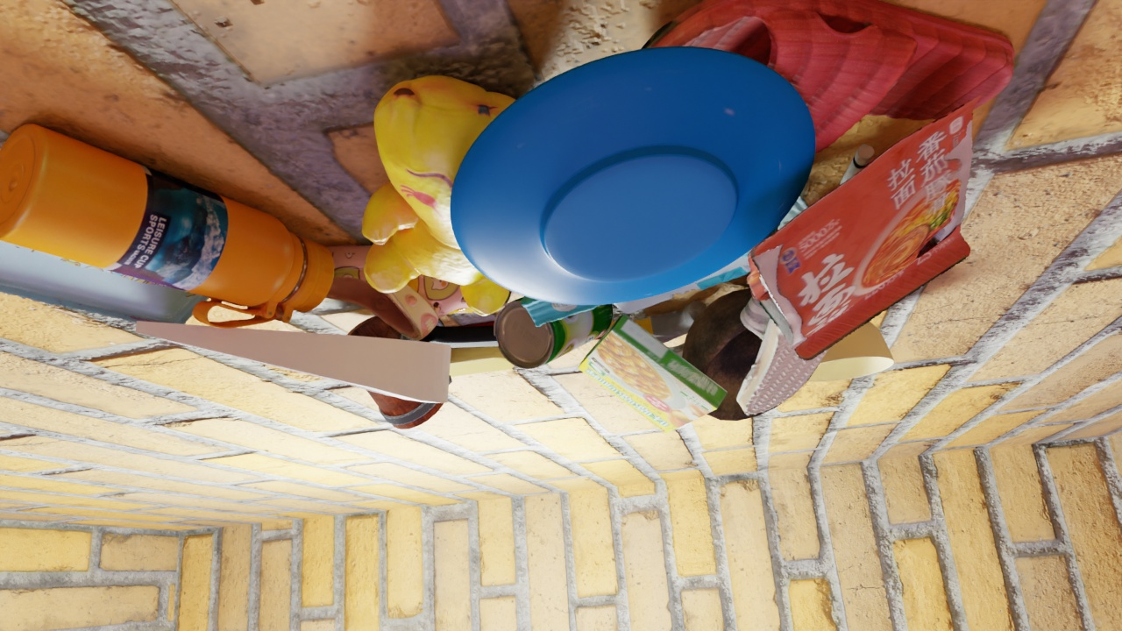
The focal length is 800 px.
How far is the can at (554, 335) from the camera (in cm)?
78.0
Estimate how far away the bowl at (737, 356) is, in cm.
90.3
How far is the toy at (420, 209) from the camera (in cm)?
54.5
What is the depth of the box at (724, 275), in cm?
67.8
